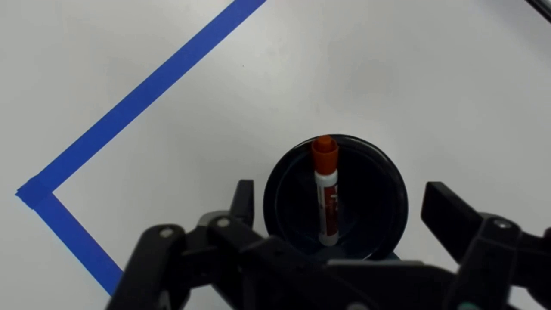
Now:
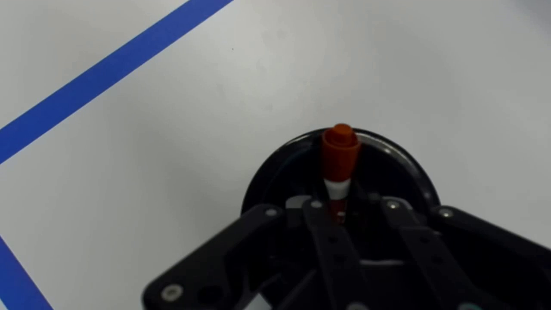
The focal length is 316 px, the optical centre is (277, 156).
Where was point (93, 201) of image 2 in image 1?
[149, 193]
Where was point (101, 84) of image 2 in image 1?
[146, 101]
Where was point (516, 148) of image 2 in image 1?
[481, 132]
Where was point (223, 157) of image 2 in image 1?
[245, 153]
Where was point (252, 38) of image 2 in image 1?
[261, 54]
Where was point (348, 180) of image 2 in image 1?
[334, 172]
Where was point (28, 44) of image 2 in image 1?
[86, 73]
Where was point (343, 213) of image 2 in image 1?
[336, 195]
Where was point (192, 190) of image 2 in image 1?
[223, 180]
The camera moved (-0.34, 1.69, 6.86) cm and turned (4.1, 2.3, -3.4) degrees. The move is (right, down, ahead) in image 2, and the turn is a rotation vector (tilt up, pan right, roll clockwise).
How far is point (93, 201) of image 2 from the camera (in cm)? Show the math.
Same point in image 1: (149, 193)
Lens distortion: small
Without the rotation = (149, 193) rotated by (-4.1, -2.3, 3.4) degrees = (130, 209)
Parallax in x = 130 - 93 = 37 px
Pixels from centre = 130 - 277 = -147 px
Depth = (focal length * move right - pixels from centre * move ahead) / parallax = (316 * (-0.34) - (-147) * 6.86) / 37 = (-107.44 - (-1008.42)) / 37 = 900.98 / 37 = 24.4 cm
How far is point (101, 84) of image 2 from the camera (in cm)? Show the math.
Same point in image 1: (146, 101)
Lens distortion: small
Without the rotation = (146, 101) rotated by (-4.1, -2.3, 3.4) degrees = (135, 115)
Parallax in x = 135 - 101 = 34 px
Pixels from centre = 135 - 277 = -142 px
Depth = (focal length * move right - pixels from centre * move ahead) / parallax = (316 * (-0.34) - (-142) * 6.86) / 34 = (-107.44 - (-974.12)) / 34 = 866.68 / 34 = 25.5 cm
